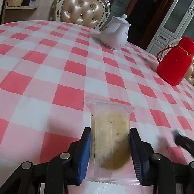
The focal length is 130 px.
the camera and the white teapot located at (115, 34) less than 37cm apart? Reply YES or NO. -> NO
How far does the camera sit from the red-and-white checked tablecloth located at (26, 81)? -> 21.5cm
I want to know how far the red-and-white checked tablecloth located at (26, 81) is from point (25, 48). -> 13.9cm
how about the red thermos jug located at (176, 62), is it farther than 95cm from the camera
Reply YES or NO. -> NO
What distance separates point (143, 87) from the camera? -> 37.3cm
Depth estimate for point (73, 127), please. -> 18.5cm
